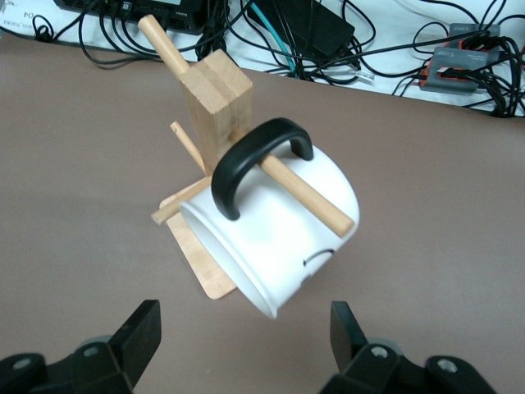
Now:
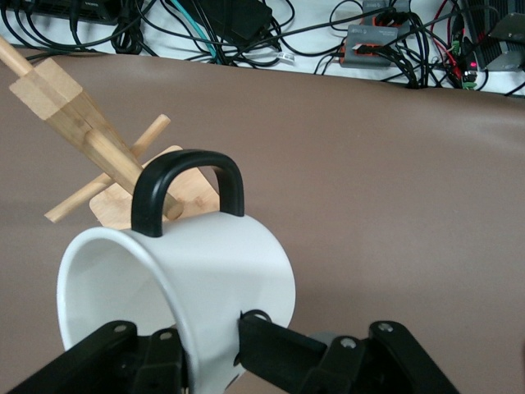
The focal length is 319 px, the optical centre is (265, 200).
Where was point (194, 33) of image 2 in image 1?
[275, 46]
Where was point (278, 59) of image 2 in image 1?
[356, 78]
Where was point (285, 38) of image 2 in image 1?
[364, 57]
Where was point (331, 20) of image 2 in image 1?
[415, 42]
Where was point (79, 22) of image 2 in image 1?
[167, 31]
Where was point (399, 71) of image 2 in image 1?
[485, 98]
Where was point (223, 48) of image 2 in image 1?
[303, 62]
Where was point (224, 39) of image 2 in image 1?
[305, 55]
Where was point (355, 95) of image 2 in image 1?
[436, 120]
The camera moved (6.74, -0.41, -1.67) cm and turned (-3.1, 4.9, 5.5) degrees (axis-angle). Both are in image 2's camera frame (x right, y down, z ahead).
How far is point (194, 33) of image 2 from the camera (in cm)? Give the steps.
In image 1: (275, 46)
Lens distortion: small
With the camera's turn undone = (275, 46) rotated by (3.1, -4.9, -5.5) degrees = (231, 25)
Disparity in x = 231 - 194 = 37 px
Pixels from centre = 231 - 265 = -34 px
Depth = (focal length * move right - pixels from centre * move ahead) / disparity = (319 * 6.74 - (-34) * (-1.67)) / 37 = (2150.06 - 56.78) / 37 = 2093.28 / 37 = 56.6 cm
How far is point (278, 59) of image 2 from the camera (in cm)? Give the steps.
In image 1: (356, 78)
Lens distortion: small
With the camera's turn undone = (356, 78) rotated by (3.1, -4.9, -5.5) degrees = (316, 53)
Disparity in x = 316 - 278 = 38 px
Pixels from centre = 316 - 265 = 51 px
Depth = (focal length * move right - pixels from centre * move ahead) / disparity = (319 * 6.74 - 51 * (-1.67)) / 38 = (2150.06 - (-85.17)) / 38 = 2235.23 / 38 = 58.8 cm
